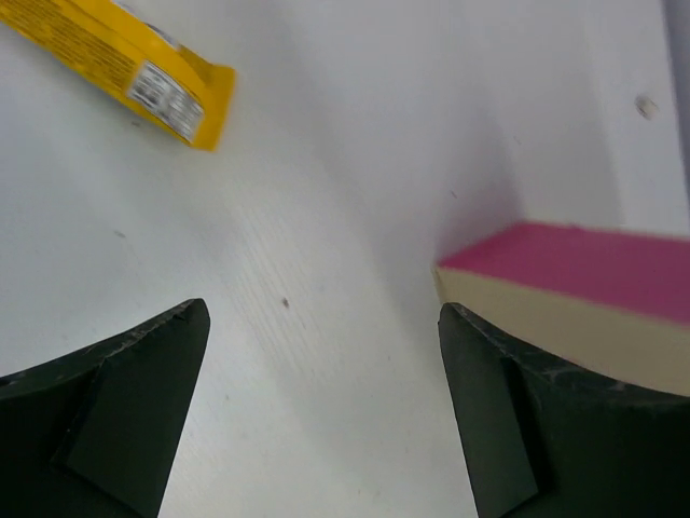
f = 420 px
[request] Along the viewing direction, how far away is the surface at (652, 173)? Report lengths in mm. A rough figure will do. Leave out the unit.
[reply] 474
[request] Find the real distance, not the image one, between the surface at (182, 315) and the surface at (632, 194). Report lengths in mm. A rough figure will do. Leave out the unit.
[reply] 512
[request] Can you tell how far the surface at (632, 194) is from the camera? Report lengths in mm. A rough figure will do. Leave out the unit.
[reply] 464
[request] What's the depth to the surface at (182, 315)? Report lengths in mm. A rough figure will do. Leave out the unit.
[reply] 126
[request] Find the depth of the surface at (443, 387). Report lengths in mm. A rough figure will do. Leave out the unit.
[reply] 388
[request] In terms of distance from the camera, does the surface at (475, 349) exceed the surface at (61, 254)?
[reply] No.
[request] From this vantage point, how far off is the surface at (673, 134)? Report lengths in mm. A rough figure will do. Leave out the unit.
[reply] 482
